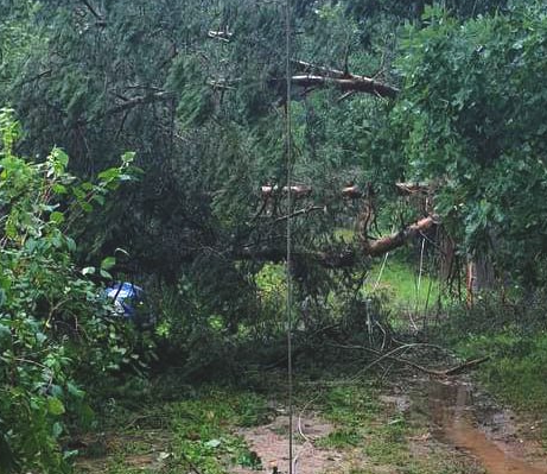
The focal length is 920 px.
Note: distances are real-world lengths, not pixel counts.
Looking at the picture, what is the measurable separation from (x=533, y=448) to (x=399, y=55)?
4108 millimetres

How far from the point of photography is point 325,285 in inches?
437

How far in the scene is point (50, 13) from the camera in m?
9.54

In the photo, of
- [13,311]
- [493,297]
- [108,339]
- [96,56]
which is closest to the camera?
[13,311]

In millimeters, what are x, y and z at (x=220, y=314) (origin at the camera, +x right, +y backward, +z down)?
(-551, -10016, 813)

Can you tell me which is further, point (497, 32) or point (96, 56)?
point (96, 56)

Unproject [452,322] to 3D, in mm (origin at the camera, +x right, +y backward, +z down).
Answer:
(2657, -13527, 1270)

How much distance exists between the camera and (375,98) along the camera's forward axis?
406 inches

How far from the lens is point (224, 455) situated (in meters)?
7.20

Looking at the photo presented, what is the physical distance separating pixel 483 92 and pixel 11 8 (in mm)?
5950

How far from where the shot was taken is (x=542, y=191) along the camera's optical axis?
22.2 ft

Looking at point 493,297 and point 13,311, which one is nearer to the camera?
point 13,311

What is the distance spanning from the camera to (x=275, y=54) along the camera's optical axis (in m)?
9.42

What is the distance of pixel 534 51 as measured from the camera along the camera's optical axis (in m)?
5.99

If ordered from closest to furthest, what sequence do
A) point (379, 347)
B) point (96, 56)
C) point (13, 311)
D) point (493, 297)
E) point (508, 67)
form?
point (13, 311), point (508, 67), point (96, 56), point (379, 347), point (493, 297)

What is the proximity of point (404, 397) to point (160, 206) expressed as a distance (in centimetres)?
330

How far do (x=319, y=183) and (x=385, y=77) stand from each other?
1424 mm

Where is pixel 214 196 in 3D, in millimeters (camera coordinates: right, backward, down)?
(-590, -9473, -416)

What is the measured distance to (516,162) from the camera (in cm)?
659

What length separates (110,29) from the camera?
9422mm

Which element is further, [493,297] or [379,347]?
[493,297]

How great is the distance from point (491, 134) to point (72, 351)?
3.49m

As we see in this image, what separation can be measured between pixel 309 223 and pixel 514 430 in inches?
143
